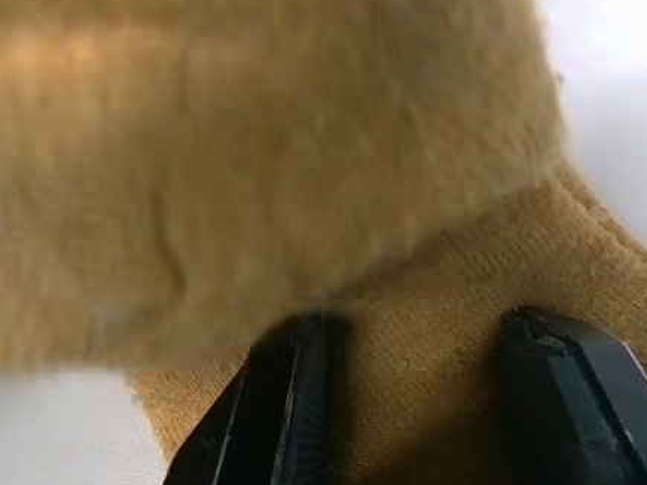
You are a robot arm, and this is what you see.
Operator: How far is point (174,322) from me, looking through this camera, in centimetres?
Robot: 7.9 cm
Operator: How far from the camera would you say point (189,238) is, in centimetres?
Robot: 6.8 cm
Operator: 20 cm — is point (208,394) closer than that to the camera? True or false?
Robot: true
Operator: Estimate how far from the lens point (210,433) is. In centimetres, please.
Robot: 6.6 cm
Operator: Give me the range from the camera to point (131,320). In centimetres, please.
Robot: 7.8 cm
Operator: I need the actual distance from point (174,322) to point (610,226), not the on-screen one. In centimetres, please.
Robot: 6.8 cm
